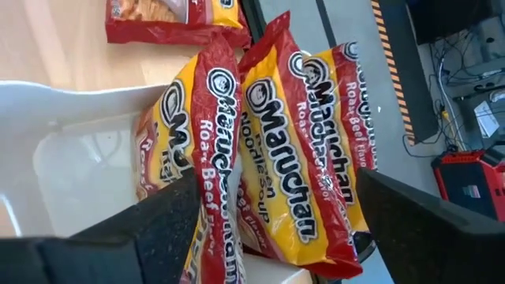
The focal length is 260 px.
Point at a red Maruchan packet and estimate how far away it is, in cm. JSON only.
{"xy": [293, 221], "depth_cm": 13.7}
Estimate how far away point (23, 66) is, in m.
0.163
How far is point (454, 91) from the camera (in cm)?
236.9
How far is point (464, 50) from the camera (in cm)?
235.9
